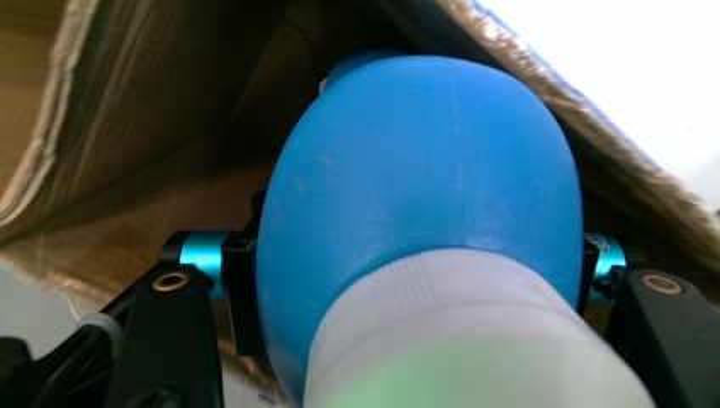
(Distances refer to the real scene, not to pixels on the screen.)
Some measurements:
spatial distance the spot at (595, 136) to the spot at (279, 22)	18.5 centimetres
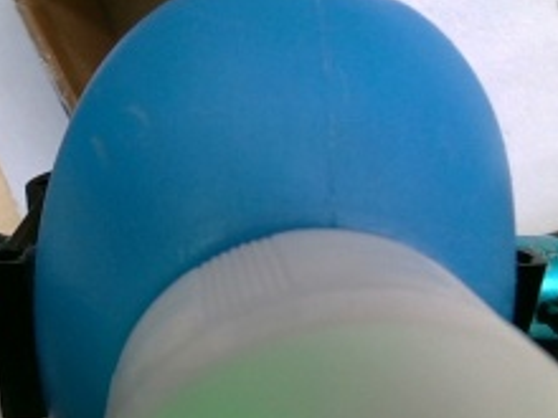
spatial distance the spot at (328, 72) to the spot at (3, 226)	40.8 centimetres
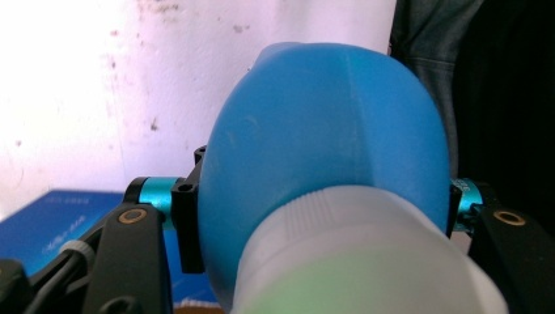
spatial distance the spot at (342, 68) to the spot at (508, 255)	6.6 centimetres
